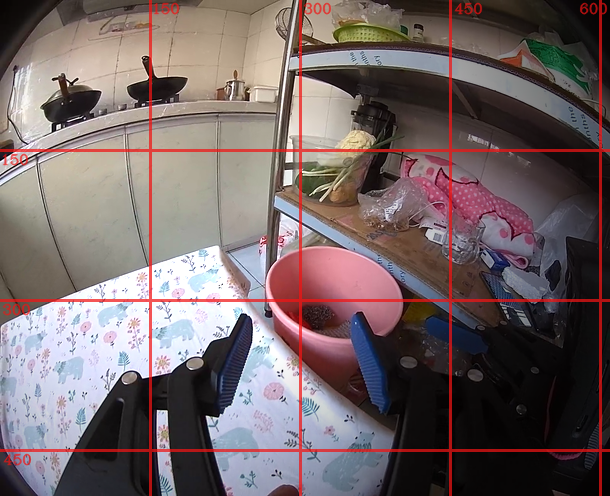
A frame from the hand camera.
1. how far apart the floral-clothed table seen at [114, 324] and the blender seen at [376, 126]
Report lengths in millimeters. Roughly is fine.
756 millimetres.
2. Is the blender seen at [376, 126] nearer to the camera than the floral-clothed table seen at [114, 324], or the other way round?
The floral-clothed table.
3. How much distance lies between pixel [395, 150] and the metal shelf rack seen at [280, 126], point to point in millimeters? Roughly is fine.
329 millimetres.
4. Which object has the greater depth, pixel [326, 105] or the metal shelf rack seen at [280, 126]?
Pixel [326, 105].
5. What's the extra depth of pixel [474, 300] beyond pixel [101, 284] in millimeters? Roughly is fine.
46 millimetres.
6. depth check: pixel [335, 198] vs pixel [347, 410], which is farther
Pixel [335, 198].
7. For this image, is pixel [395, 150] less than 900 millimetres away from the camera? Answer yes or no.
Yes.
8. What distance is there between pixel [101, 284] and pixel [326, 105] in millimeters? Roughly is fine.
1016 millimetres.
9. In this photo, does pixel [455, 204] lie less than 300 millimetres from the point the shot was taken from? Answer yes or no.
No.
